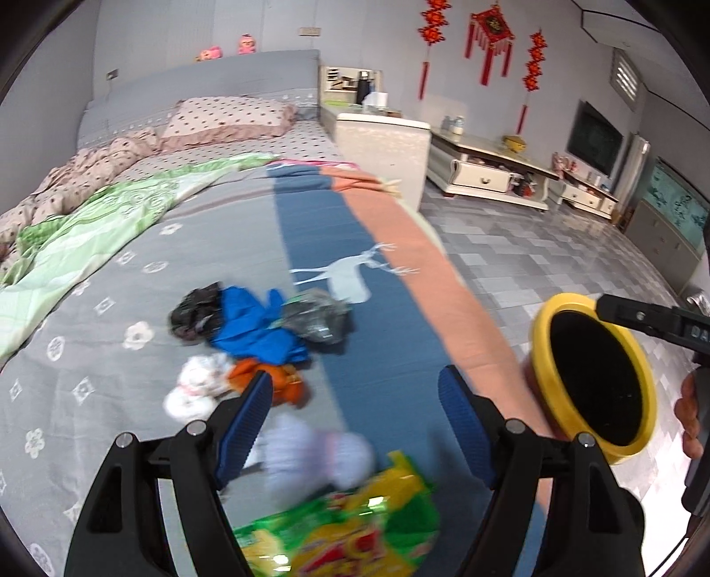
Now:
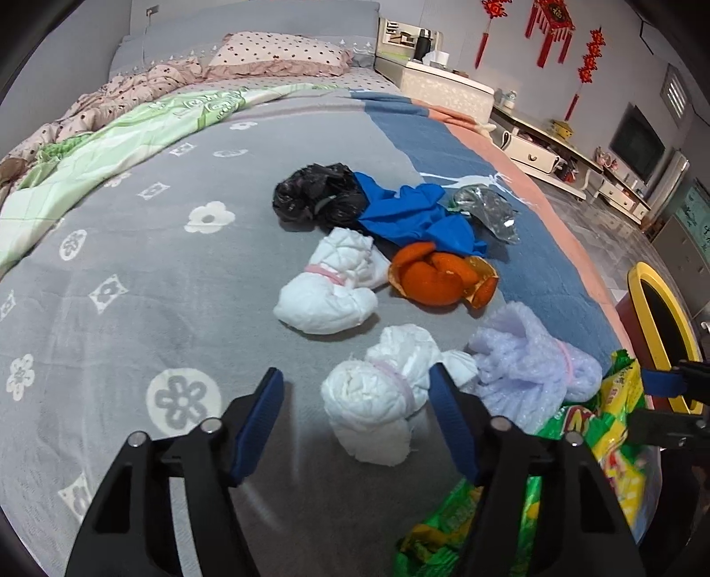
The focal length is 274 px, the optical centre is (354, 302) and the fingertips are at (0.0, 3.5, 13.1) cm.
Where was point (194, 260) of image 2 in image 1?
[129, 370]
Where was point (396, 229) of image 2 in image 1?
[236, 347]
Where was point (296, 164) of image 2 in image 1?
[198, 278]
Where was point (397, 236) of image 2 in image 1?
[237, 353]
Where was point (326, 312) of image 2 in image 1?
[183, 414]
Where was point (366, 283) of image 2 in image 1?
[214, 391]
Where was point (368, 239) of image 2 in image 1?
[222, 355]
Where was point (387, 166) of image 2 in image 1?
[268, 266]
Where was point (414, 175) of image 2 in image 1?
[285, 273]
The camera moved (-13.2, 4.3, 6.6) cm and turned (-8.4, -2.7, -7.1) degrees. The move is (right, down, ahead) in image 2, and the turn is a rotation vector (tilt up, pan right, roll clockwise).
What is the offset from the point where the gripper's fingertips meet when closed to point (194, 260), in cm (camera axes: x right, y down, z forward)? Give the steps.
Match in image 1: (129, 370)
Lens distortion: too large to triangulate
Estimated depth ≈ 18.2 cm
Right of the camera ≈ -12.3 cm
Down from the camera ≈ -3.2 cm
Offset = (right, down, depth) - fingertips = (-12.3, -3.2, 18.2) - (0.0, 3.5, 13.1) = (-12.3, -6.7, 5.1) cm
Between the fingers? no
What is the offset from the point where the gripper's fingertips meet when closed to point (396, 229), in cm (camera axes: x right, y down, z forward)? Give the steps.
Match in image 1: (236, 347)
Lens distortion: too large to triangulate
Estimated depth ≈ 18.3 cm
Right of the camera ≈ 2.9 cm
Down from the camera ≈ -5.1 cm
Offset = (right, down, depth) - fingertips = (2.9, -5.1, 18.3) - (0.0, 3.5, 13.1) = (2.9, -8.6, 5.2) cm
Between the fingers? no
